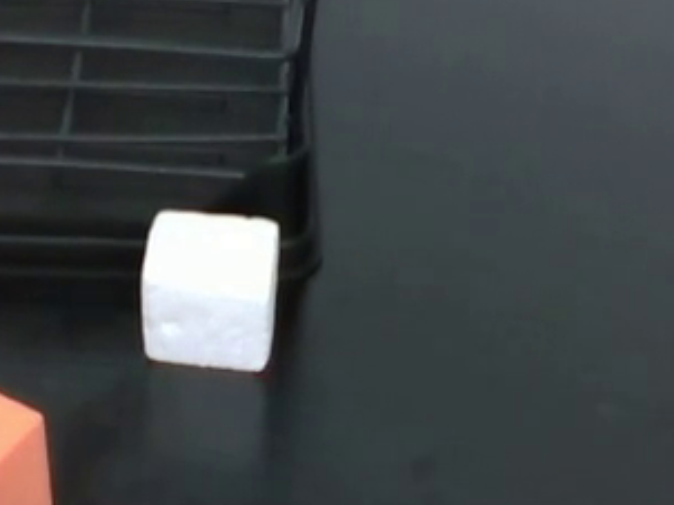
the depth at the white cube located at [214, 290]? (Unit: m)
0.315 m.
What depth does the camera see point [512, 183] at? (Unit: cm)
40.2 cm.
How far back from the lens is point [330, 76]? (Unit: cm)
43.1 cm.
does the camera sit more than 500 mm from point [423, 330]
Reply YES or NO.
NO.
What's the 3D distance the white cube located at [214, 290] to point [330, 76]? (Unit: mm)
135 mm.
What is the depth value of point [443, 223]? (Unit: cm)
38.3 cm.
